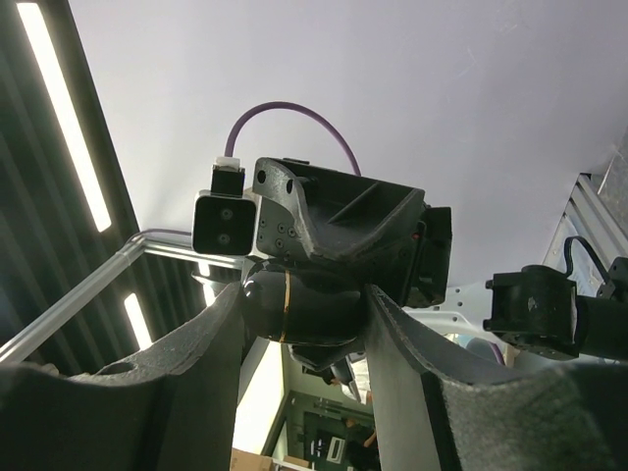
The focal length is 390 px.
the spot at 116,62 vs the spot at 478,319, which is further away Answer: the spot at 116,62
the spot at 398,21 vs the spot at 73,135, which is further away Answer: the spot at 73,135
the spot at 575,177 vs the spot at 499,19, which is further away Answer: the spot at 575,177
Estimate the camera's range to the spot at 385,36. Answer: 593 mm
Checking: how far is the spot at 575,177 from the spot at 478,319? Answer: 374 mm
